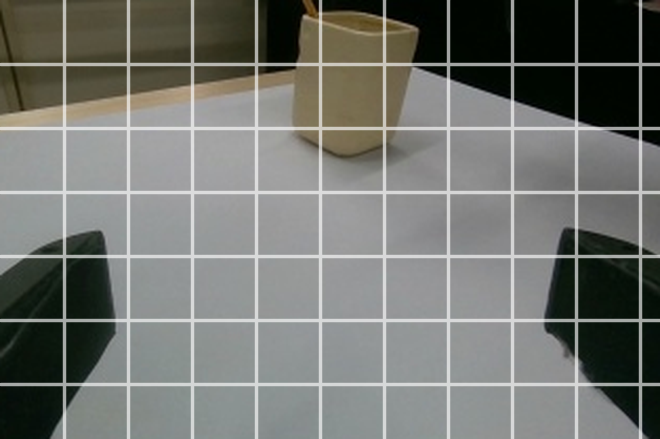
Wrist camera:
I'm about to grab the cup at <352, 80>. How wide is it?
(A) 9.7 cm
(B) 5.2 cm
A
